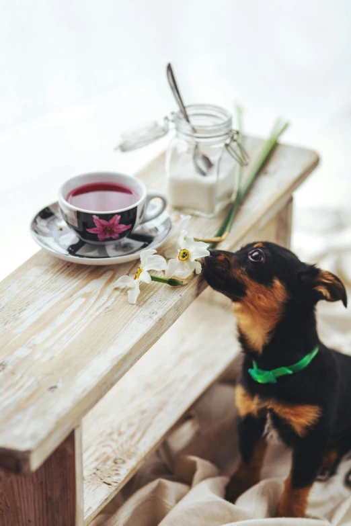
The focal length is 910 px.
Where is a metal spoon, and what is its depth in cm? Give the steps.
Location: (196, 155)
Edge pixels: (167, 65), (206, 174)
Apparent span = √((206 - 167)² + (174 - 65)²) = 116 px
Real span ≈ 13.0 cm
Depth = focal length × real span / apparent span = 910 × 13.0 / 116 = 102.0 cm
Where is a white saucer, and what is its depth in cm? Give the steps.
Location: (92, 253)
Edge pixels: (33, 237), (163, 241)
Apparent span = √((163 - 33)² + (241 - 237)²) = 130 px
Real span ≈ 13.8 cm
Depth = focal length × real span / apparent span = 910 × 13.8 / 130 = 96.6 cm
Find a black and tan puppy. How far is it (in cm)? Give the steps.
Location: (284, 367)
Edge pixels: (264, 242), (302, 516)
Apparent span = √((302 - 264)² + (516 - 242)²) = 277 px
Real span ≈ 28.8 cm
Depth = focal length × real span / apparent span = 910 × 28.8 / 277 = 94.6 cm
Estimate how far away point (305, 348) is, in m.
0.94
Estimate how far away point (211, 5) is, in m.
1.48
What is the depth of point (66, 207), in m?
0.92
